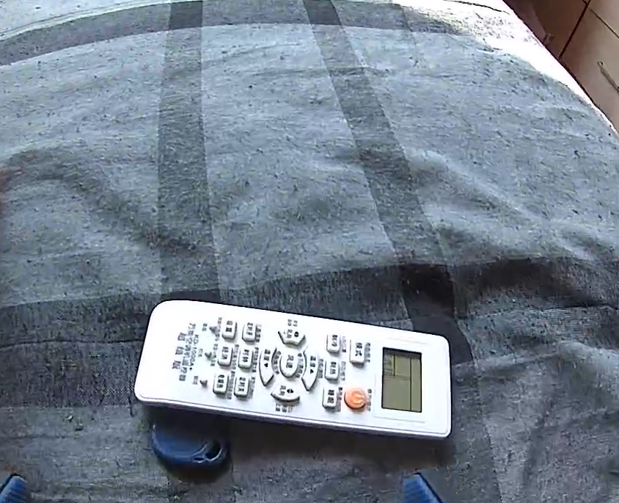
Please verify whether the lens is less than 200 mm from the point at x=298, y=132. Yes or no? no
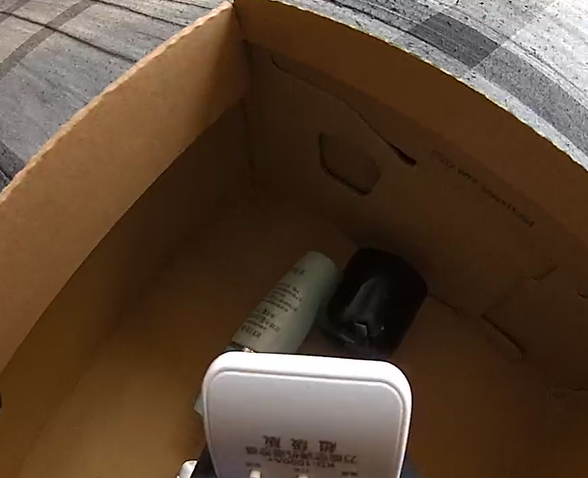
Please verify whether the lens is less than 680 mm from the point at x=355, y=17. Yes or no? yes
